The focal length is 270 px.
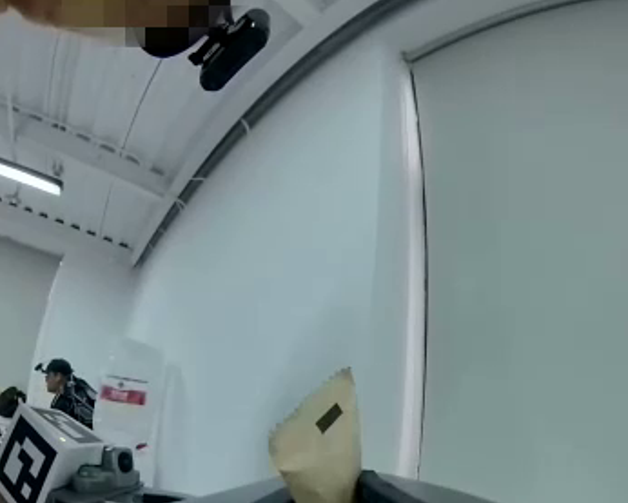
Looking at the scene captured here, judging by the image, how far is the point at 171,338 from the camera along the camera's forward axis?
1.215 metres

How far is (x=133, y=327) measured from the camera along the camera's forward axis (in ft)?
7.661

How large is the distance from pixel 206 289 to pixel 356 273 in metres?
0.783

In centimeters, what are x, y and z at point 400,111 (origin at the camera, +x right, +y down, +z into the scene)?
(25.6, -45.0, 84.5)

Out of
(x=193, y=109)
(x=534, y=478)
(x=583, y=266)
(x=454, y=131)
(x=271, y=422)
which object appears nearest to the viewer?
(x=534, y=478)

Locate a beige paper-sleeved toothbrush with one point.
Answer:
(327, 496)

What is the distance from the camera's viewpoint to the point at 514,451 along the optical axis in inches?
11.11

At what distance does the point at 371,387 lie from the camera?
0.381m

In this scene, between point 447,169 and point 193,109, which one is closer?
point 447,169

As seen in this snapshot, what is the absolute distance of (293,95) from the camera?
143.9 centimetres

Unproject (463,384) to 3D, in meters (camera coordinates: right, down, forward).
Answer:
(0.268, 0.224, 0.402)

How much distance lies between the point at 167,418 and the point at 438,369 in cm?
106.0

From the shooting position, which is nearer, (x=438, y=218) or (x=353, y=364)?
(x=353, y=364)

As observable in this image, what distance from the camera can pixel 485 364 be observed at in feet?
1.292

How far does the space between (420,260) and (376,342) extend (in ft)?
0.864

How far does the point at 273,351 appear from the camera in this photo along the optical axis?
1.897ft

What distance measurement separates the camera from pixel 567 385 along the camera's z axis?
0.927 feet

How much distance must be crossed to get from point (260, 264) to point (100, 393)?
0.830 meters
